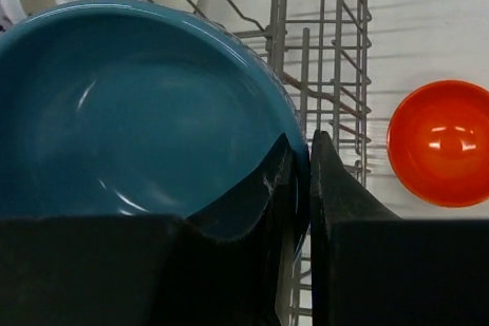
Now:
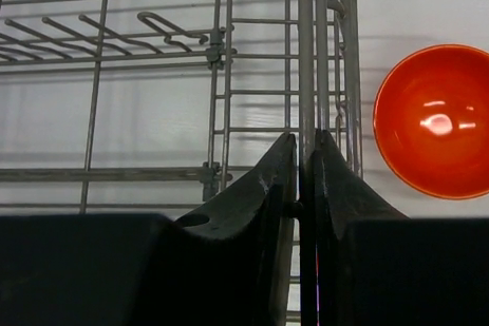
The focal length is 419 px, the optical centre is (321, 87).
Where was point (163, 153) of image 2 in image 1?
hidden
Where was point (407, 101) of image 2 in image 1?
[417, 127]
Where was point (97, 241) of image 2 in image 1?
on the gripper
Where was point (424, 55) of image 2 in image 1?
[426, 90]
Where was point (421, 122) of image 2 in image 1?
[430, 144]
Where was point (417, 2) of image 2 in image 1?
[430, 43]
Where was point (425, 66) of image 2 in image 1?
[429, 99]
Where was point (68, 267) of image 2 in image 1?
on the gripper
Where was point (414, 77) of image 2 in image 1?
[422, 107]
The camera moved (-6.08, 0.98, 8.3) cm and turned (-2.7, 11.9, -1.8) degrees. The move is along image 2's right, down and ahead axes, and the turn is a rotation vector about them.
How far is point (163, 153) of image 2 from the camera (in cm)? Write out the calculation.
In image 1: hidden, so can't triangulate
Depth by eye ≈ 35.4 cm
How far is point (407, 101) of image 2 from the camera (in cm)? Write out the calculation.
In image 1: (417, 127)
Lens distortion: small
Without the rotation = (417, 127) rotated by (2.7, -11.9, 1.8) degrees = (327, 108)
Shift in x = 327 - 407 = -80 px
Pixels from centre = 327 - 321 = 6 px
Depth = (focal length * move right - pixels from centre * move ahead) / shift = (419 * (-6.08) - 6 * 8.3) / (-80) = (-2547.52 - 49.8) / (-80) = -2597.32 / (-80) = 32.5 cm
